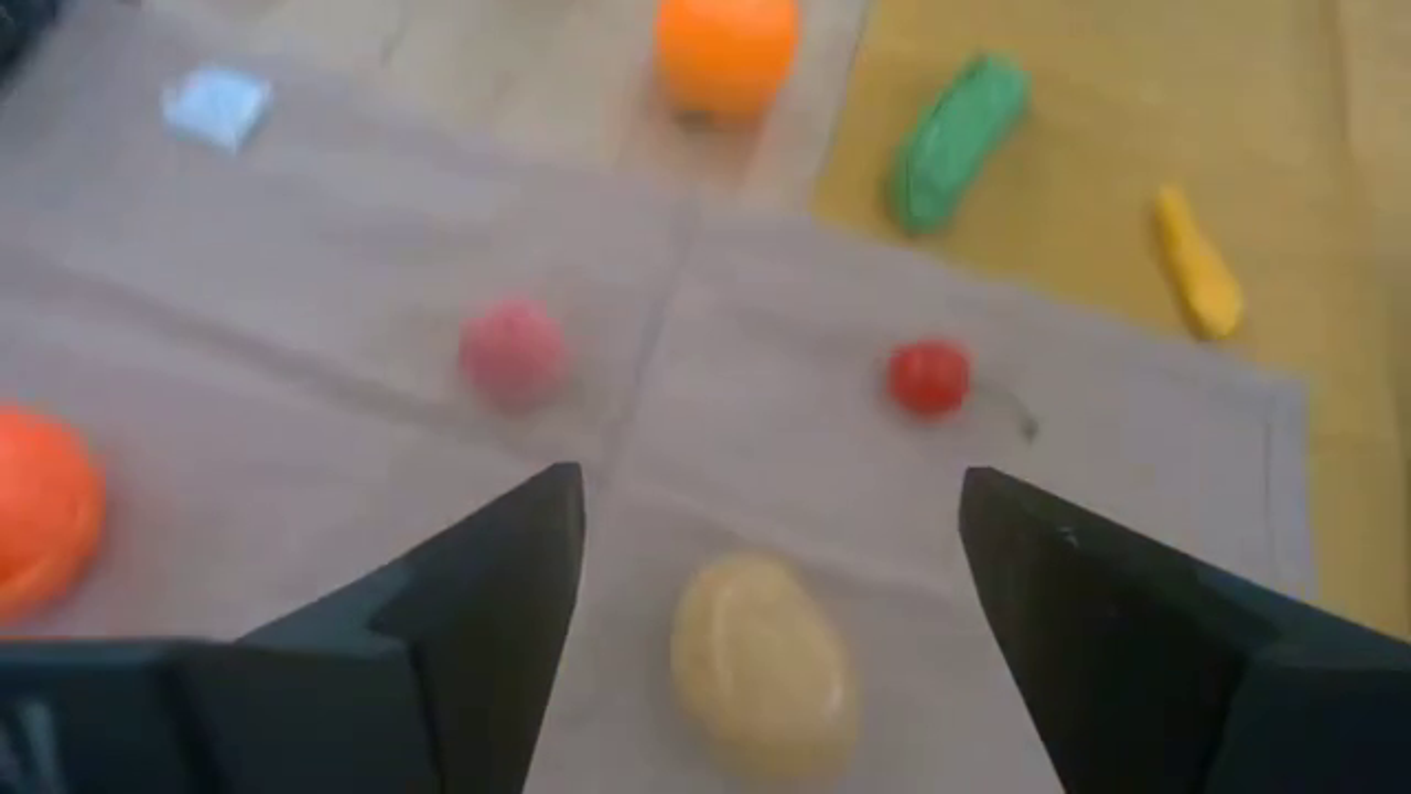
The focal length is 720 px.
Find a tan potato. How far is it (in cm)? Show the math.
Position in the image: (759, 660)
Edges: (697, 723), (830, 624)
Apparent size = √((830 − 697)² + (723 − 624)²) = 166 px
True size ≈ 3.9 cm
Depth = focal length × true size / apparent size = 720 × 3.9 / 166 = 16.9 cm
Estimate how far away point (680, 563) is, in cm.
20.5
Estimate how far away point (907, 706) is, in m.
0.20
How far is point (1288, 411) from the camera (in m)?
0.25
